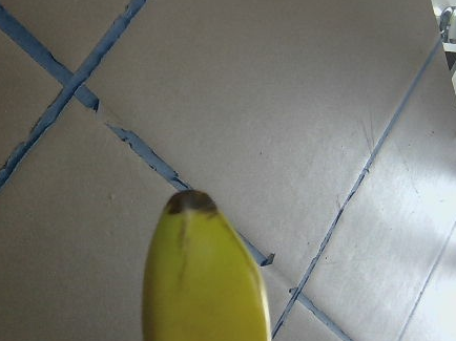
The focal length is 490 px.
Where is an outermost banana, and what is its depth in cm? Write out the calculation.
Pixel: (205, 315)
Opposite edges: (144, 281), (262, 281)
Size in the image = 262 - 144 = 118 px
Actual size ~ 4.1 cm
Depth = focal length * actual size / size in the image = 490 * 4.1 / 118 = 17.0 cm
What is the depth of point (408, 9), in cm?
58.8
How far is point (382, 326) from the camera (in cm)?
77.0
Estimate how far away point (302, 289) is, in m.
0.570
